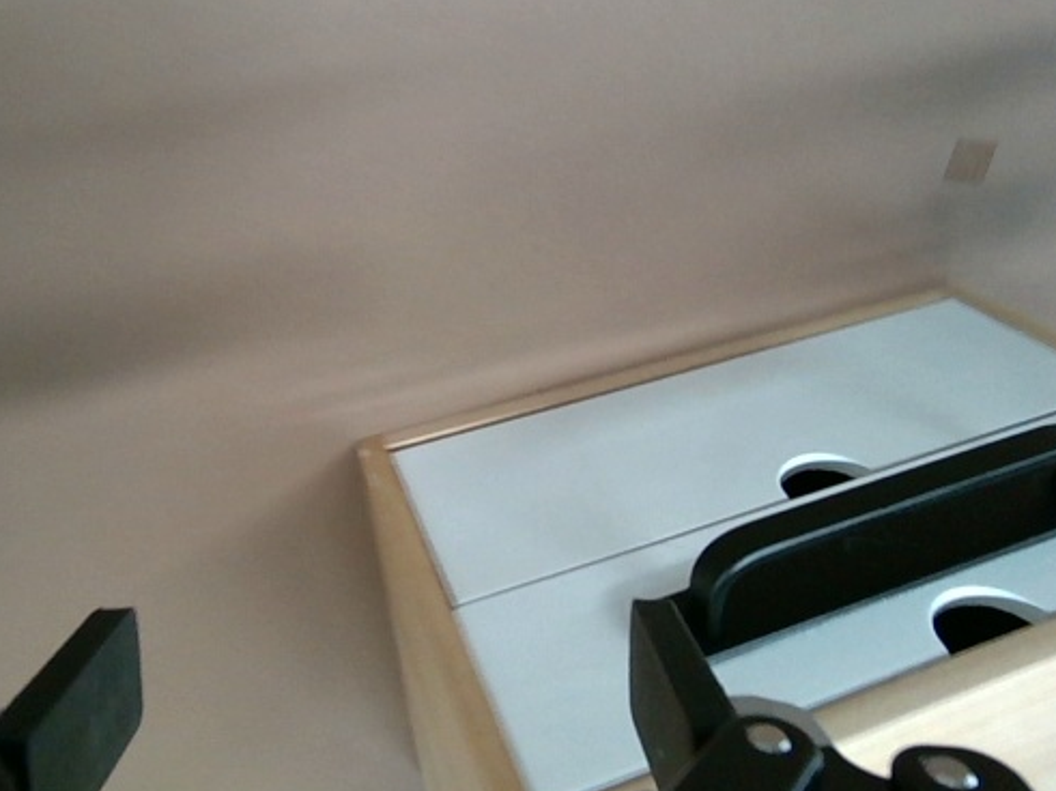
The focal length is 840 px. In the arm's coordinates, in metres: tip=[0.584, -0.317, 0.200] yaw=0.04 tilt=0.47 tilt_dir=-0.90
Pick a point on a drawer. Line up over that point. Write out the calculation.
Drawer: pixel (528, 499)
Going straight down, the gripper lands at: (265, 241)
Gap right in the image ≈ 0.090 m
Gap up in the image ≈ -0.102 m
Image right, in the arm's axes = (cos(yaw), sin(yaw)) = (cos(0.04), sin(0.04)) = (0.999, 0.040)
Image up, in the arm's axes = (-sin(yaw), cos(yaw)) = (-0.040, 0.999)
Move = gap right × image right + gap up × image up = 0.090 × (0.999, 0.040) + (-0.102) × (-0.040, 0.999) = (0.094, -0.098) m
Goal = tip + move = (0.584, -0.317) + (0.094, -0.098) = (0.678, -0.415) m
Length of the move = √(0.094² + (-0.098)²) = 0.136 m
Lined up before the move (within 0.02 m)? 0.136 ≥ 0.02, so no
